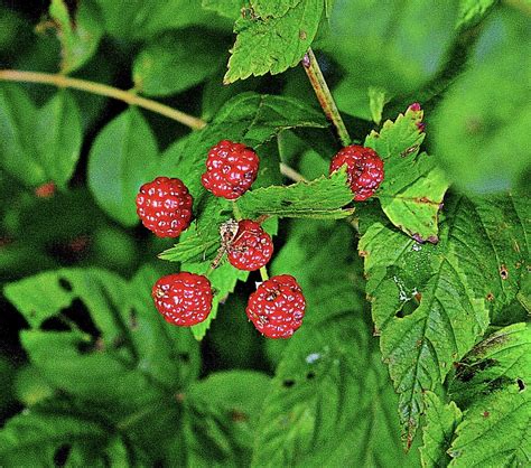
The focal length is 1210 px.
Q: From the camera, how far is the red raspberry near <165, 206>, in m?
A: 0.259 m
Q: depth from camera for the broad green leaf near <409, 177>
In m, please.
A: 0.272 m
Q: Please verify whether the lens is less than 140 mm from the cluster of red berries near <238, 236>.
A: no
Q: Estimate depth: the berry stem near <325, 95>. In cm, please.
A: 27.5 cm
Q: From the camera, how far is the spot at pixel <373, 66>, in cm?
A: 28.8 cm
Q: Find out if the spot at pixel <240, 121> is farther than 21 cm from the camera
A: yes
